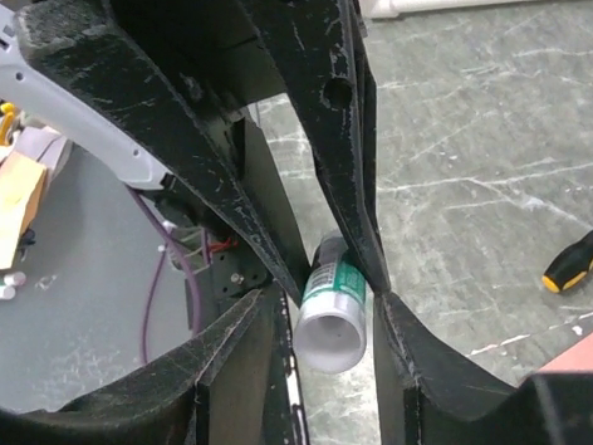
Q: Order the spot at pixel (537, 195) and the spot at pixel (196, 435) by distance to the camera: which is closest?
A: Pretty sure it's the spot at pixel (196, 435).
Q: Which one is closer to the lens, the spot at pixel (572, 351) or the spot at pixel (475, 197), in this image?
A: The spot at pixel (572, 351) is nearer the lens.
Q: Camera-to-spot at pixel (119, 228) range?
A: It's about 76.2cm away.
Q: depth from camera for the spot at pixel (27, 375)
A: It's roughly 74.1cm from the lens.
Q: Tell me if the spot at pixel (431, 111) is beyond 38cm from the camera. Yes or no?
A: yes
